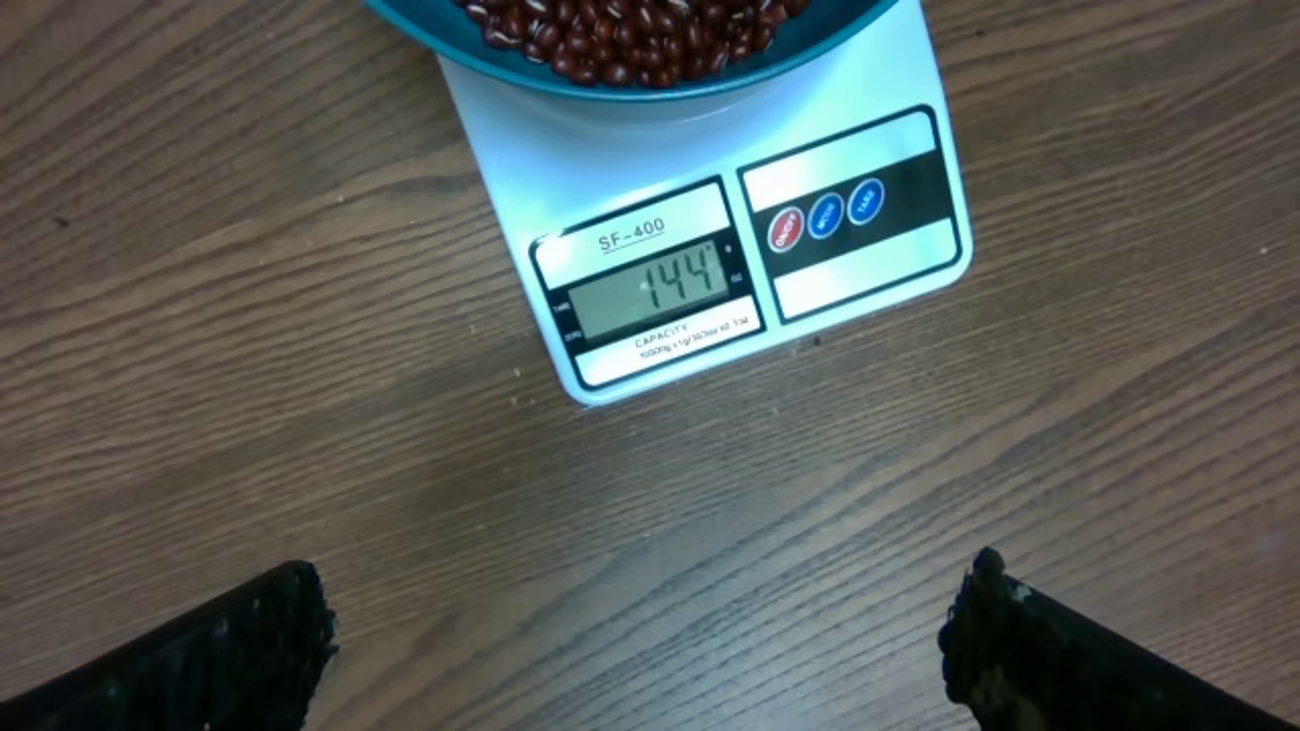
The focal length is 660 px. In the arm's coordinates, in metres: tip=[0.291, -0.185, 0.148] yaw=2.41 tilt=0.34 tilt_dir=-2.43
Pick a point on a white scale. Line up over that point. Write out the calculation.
White scale: pixel (728, 220)
Spot straight below the gripper: (632, 406)
Offset right in the image ≈ 0.032 m
Offset up in the image ≈ 0.068 m
Image right, in the arm's axes = (cos(yaw), sin(yaw)) = (cos(2.41), sin(2.41)) = (-0.744, 0.668)
Image up, in the arm's axes = (-sin(yaw), cos(yaw)) = (-0.668, -0.744)
Move = offset right * image right + offset up * image up = 0.032 * (-0.744, 0.668) + 0.068 * (-0.668, -0.744) = (-0.069, -0.029) m
Target = tip + move = (0.291, -0.185) + (-0.069, -0.029) = (0.222, -0.214) m
Distance to move = sqrt((-0.069)^2 + (-0.029)^2) = 0.075 m
Already lined up (within 0.02 m)? 0.075 >= 0.02, so no
